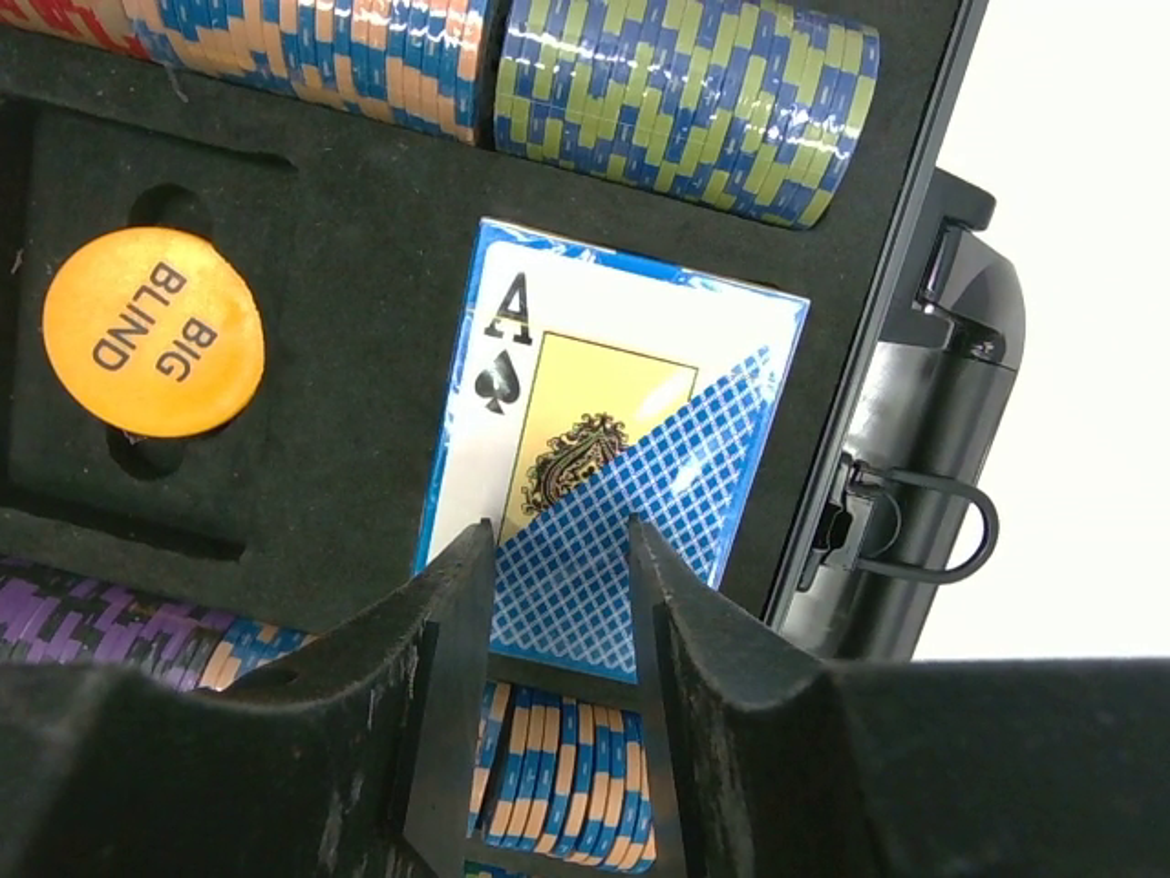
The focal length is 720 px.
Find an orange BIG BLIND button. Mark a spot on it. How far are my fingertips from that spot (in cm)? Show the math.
Where the fingertips would meet: at (560, 538), depth ≈ 14.9 cm
Orange BIG BLIND button: at (152, 321), depth ≈ 16.8 cm
Ahead = object depth − fingertip depth = 16.8 − 14.9 = 1.9 cm
Right of the fingertips ≈ -9.7 cm
Down from the fingertips ≈ -4.8 cm
Total distance = √(ahead² + right² + down²) = √(1.9² + (-9.7)² + (-4.8)²) = 11.0 cm
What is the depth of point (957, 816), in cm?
3.0
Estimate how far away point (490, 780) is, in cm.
16.1
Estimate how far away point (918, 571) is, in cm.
19.4
